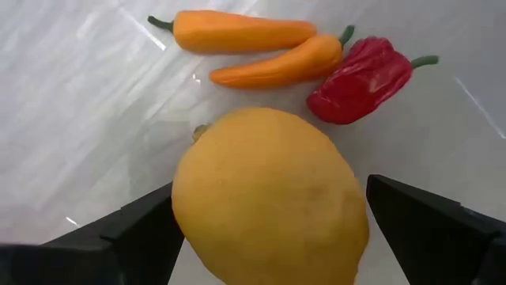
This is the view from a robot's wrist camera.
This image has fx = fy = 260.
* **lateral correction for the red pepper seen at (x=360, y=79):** Right: 27 millimeters
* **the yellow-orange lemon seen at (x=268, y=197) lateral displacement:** Left: 6 millimeters
